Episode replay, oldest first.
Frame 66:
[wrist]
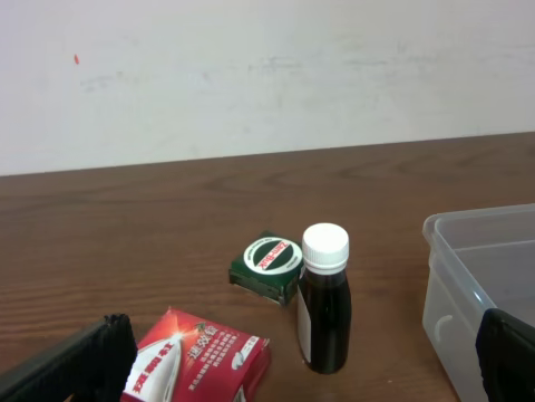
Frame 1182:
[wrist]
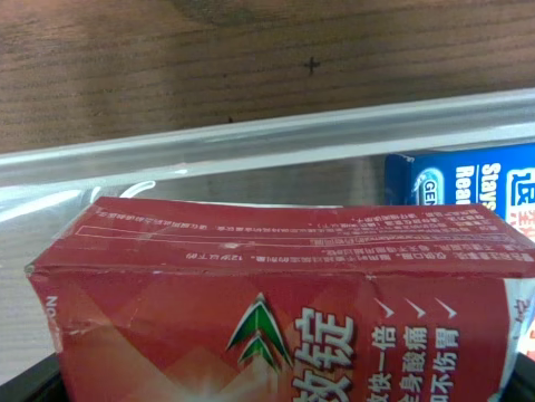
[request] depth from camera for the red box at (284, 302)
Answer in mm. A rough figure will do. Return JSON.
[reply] {"value_mm": 55}
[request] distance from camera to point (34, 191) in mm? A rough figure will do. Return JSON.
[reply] {"value_mm": 147}
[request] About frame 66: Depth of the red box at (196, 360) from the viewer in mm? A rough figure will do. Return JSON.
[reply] {"value_mm": 247}
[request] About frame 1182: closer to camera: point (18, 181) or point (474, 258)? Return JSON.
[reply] {"value": "point (474, 258)"}
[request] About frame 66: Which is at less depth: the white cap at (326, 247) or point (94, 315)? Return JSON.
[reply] {"value": "white cap at (326, 247)"}
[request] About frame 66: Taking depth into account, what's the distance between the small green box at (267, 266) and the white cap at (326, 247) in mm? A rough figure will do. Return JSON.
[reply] {"value_mm": 127}
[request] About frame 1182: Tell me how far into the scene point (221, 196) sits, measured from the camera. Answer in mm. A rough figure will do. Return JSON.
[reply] {"value_mm": 145}
